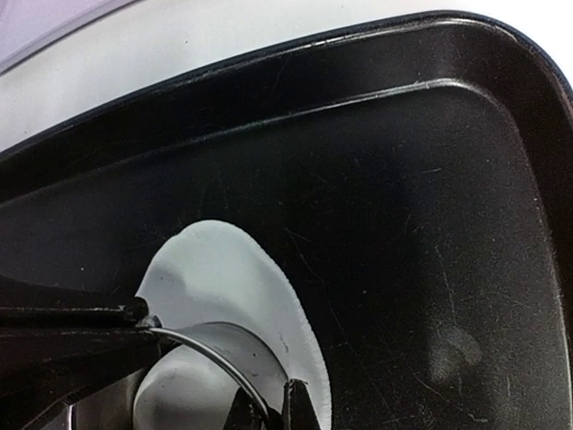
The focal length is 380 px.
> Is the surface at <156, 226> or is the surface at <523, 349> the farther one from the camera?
the surface at <156, 226>
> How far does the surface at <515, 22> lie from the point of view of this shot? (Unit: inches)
5.8 in
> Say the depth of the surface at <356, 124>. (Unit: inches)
5.8 in
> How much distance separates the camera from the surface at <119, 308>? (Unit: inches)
3.7 in
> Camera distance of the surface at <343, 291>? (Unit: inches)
5.3 in
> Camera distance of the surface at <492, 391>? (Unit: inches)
4.5 in
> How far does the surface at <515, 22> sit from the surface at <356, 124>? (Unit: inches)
4.1 in
